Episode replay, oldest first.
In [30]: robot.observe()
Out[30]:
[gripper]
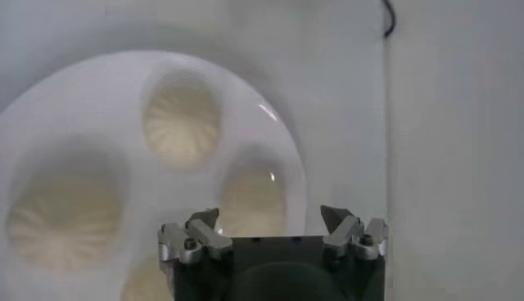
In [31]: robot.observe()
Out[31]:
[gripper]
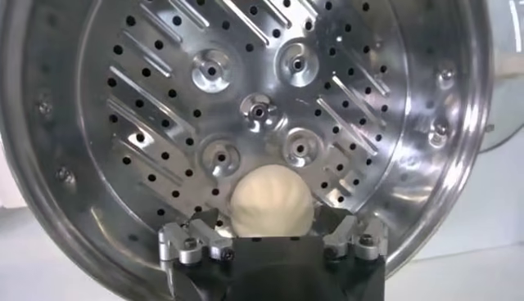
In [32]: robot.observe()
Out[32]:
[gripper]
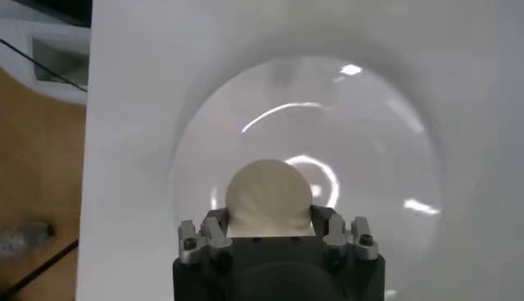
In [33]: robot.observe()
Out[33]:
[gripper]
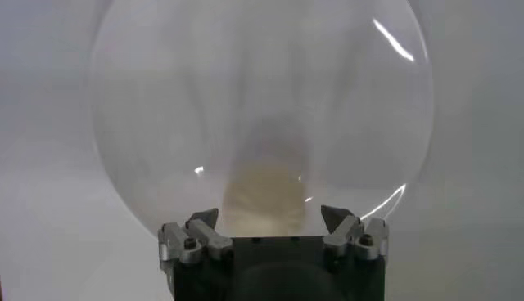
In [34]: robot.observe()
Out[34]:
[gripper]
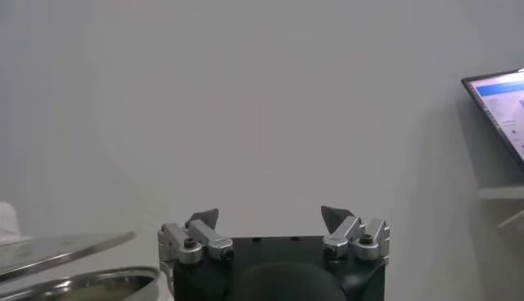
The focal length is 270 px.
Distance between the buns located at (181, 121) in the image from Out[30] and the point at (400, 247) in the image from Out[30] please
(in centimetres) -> about 38.2 centimeters
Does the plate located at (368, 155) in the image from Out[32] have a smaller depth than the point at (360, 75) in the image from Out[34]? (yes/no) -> yes
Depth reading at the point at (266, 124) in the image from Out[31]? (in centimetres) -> about 23.6 centimeters
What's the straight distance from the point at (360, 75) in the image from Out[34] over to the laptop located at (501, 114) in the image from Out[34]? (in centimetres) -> about 31.5 centimeters
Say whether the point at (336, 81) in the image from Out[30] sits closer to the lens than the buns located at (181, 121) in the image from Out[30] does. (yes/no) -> no
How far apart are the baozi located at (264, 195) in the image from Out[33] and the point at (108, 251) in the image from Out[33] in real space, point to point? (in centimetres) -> about 16.7 centimeters
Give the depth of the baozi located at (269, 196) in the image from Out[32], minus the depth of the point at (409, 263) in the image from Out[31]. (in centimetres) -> -28.2 centimeters
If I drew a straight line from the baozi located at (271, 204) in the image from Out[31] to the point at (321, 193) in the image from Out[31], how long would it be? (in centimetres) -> about 5.4 centimeters
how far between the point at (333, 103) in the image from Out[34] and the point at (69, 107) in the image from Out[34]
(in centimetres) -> about 57.8 centimeters
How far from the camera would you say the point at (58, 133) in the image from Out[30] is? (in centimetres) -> about 24.6 centimeters
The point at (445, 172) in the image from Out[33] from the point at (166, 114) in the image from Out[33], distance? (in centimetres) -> about 30.4 centimeters
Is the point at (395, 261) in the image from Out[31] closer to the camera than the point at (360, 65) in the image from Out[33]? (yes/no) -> yes
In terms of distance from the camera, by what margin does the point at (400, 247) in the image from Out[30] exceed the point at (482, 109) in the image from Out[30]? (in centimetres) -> about 10.2 centimeters
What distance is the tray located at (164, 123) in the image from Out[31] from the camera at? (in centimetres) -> about 22.3 centimeters
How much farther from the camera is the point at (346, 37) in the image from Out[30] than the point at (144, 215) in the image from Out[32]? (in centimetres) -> 8.7 centimeters
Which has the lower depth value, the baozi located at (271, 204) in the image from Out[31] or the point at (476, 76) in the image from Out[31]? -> the point at (476, 76) in the image from Out[31]
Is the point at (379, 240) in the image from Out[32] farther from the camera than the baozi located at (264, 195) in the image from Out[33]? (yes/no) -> yes
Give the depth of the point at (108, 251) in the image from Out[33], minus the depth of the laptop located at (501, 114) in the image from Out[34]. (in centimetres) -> -31.8 centimeters
